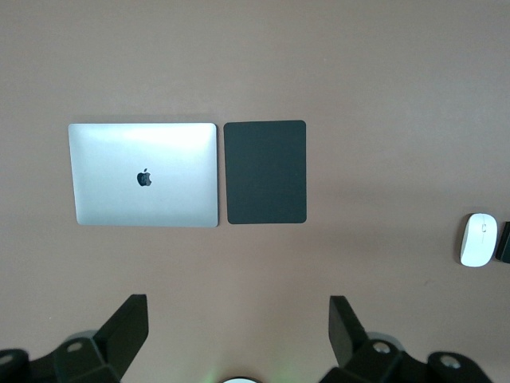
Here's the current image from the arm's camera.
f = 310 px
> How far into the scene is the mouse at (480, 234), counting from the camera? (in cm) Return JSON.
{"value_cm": 61.2}
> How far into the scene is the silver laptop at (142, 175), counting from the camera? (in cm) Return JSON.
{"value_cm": 63.1}
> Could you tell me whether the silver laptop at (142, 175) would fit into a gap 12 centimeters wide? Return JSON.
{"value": false}
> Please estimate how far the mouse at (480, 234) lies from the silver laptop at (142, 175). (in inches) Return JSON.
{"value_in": 27.3}
